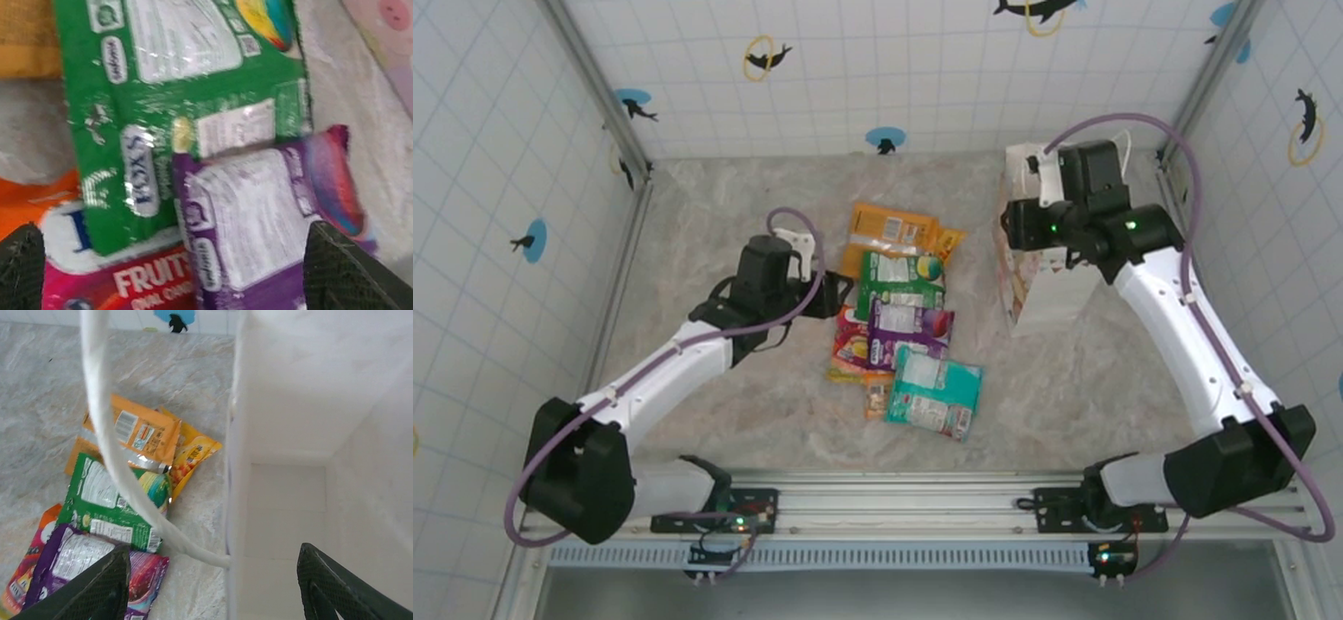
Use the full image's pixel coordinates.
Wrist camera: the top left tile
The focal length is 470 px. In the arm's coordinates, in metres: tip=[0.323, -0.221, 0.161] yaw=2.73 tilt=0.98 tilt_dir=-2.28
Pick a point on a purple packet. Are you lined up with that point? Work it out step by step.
Purple packet: at (253, 217)
Spot straight below the gripper: (58, 279)
Offset right in the image ≈ 0.084 m
Offset up in the image ≈ 0.027 m
Image right, in the arm's axes = (cos(yaw), sin(yaw)) = (cos(2.73), sin(2.73)) = (-0.916, 0.400)
Image up, in the arm's axes = (-sin(yaw), cos(yaw)) = (-0.400, -0.916)
Move = offset right × image right + offset up × image up = 0.084 × (-0.916, 0.400) + 0.027 × (-0.400, -0.916) = (-0.088, 0.009) m
Goal = tip + move = (0.323, -0.221) + (-0.088, 0.009) = (0.235, -0.212) m
Length of the move = √((-0.088)² + 0.009²) = 0.088 m
Lined up (within 0.02 m)? 0.088 ≥ 0.02, so no
